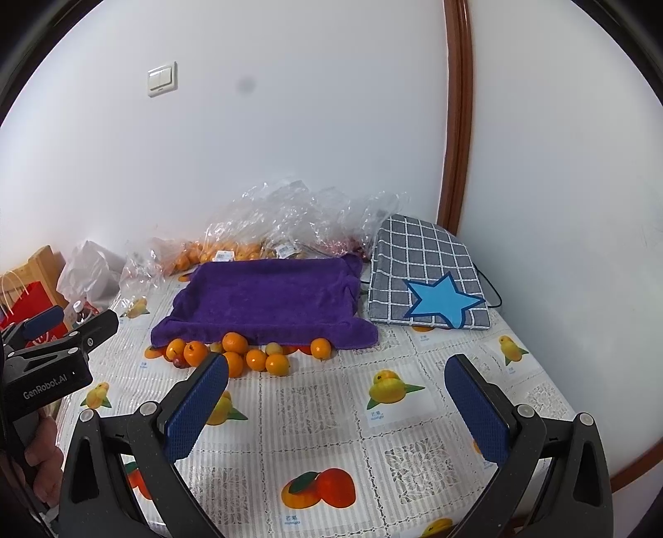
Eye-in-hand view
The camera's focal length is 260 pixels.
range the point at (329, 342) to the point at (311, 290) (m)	0.160
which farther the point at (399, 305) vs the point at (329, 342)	point at (399, 305)
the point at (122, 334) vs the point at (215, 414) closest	point at (215, 414)
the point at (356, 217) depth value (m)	0.546
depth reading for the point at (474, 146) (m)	0.569
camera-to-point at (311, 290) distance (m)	0.521
